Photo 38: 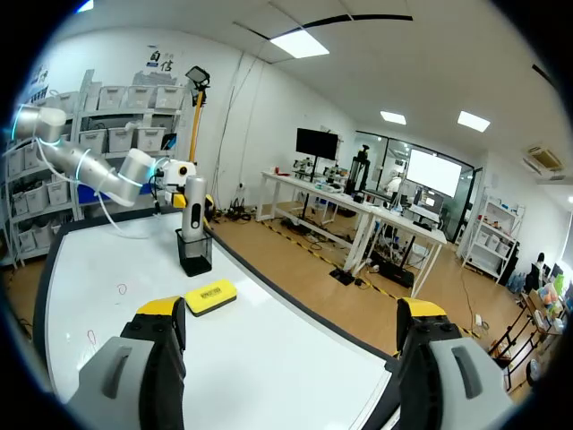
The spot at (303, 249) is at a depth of 7.5 feet.
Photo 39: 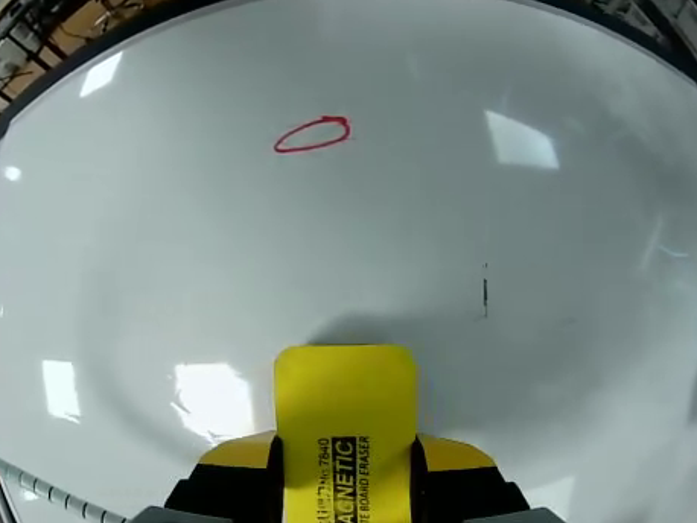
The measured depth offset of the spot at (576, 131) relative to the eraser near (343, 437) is 0.2 feet.
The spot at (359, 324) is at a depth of 0.4 feet.
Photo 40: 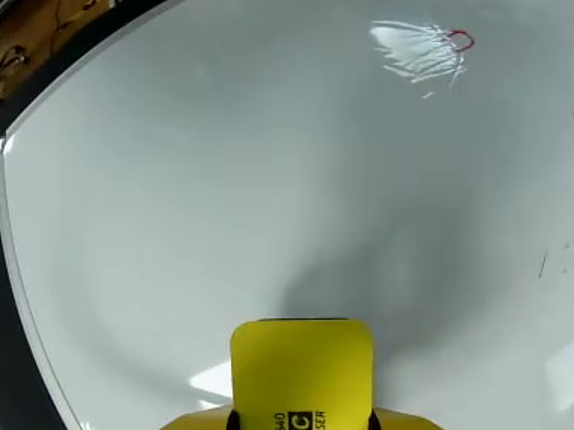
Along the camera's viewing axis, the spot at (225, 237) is 0.6 feet out.
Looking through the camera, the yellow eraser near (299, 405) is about 0.3 feet away.
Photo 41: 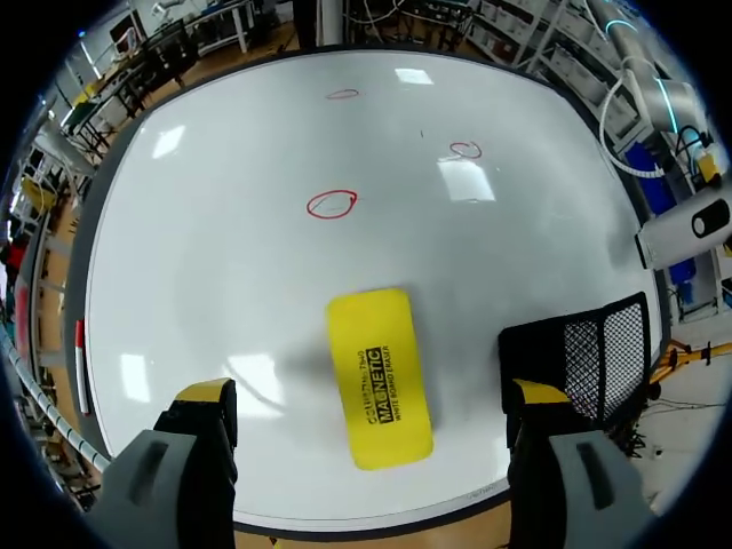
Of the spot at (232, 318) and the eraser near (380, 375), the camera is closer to the eraser near (380, 375).
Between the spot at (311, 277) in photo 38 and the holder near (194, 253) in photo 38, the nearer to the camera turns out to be the holder near (194, 253) in photo 38.
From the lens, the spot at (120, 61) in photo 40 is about 0.7 feet away.
